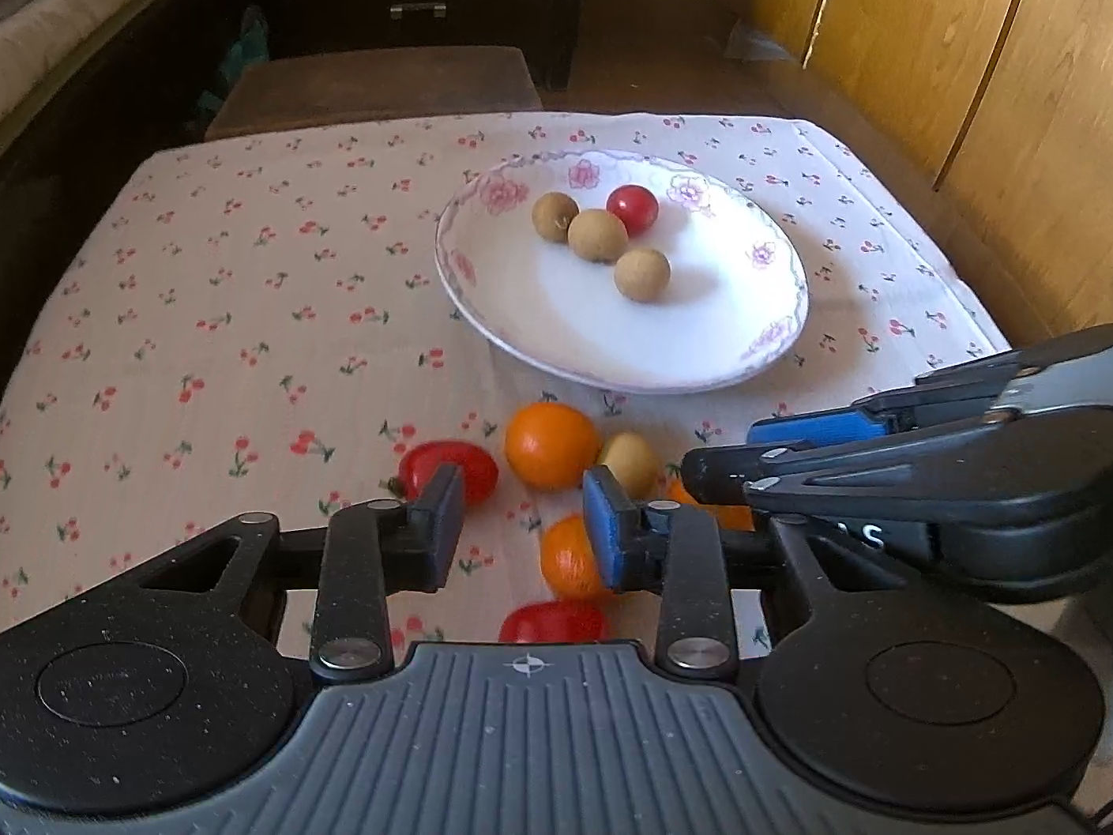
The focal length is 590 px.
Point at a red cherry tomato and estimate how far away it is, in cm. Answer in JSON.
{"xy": [562, 618], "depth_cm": 16.5}
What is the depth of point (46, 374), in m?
0.224
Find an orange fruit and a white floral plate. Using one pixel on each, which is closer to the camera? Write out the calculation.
Orange fruit: pixel (553, 444), depth ≈ 20.8 cm
White floral plate: pixel (733, 309), depth ≈ 28.6 cm
Comparison: 20.8 < 28.6
Closer to the camera: orange fruit
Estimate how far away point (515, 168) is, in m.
0.322
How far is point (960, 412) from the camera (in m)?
0.136
